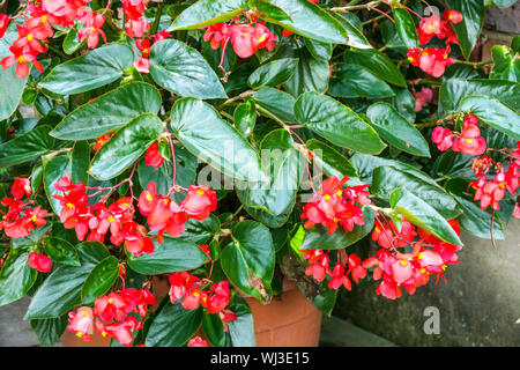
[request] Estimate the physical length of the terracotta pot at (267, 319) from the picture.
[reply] I'd guess 34.1 cm.
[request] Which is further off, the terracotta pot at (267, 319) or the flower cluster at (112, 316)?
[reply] The terracotta pot is further.
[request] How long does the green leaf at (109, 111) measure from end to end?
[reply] Estimated 11.1 cm.
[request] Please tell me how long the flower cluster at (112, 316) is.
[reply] I'd put the flower cluster at (112, 316) at 9.4 cm.
